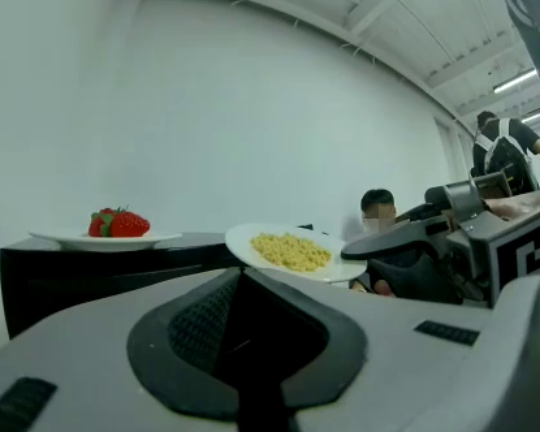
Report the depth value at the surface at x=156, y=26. 70.4 cm.
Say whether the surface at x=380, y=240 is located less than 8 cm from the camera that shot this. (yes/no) No.
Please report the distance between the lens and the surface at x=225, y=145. 95.2 cm.
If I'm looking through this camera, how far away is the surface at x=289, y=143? 112.4 cm.
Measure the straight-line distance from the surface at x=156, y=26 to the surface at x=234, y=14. 58.3 cm.
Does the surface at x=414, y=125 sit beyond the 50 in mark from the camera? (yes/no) Yes.
